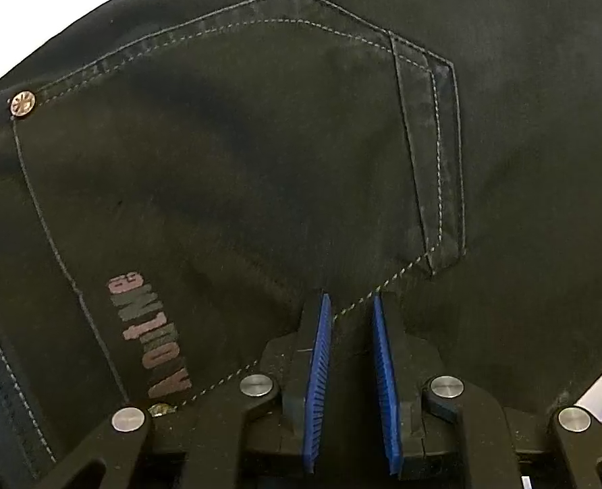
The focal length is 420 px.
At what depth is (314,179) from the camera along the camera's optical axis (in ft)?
0.389

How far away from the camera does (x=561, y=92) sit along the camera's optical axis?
13.2 cm

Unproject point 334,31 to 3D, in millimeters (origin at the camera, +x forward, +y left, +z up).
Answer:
(125, -10, 70)

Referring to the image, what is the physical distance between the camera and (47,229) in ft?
0.333

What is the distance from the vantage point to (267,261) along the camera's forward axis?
115 millimetres

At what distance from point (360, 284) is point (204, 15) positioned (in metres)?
0.097

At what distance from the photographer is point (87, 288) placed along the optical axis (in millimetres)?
101

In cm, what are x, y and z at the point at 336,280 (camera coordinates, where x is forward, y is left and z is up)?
(11.8, -1.0, -1.0)

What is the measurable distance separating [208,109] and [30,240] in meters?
0.064

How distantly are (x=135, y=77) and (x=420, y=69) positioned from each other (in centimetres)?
9.2

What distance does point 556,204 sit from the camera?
5.00 inches

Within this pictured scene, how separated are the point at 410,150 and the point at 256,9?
0.225 ft

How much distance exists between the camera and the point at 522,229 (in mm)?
126

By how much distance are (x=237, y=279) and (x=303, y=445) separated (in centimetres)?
5.5

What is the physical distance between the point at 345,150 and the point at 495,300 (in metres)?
0.067

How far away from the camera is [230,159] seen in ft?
0.374

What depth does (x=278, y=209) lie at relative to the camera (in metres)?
0.117

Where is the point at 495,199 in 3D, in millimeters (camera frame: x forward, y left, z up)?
(128, -64, 14)
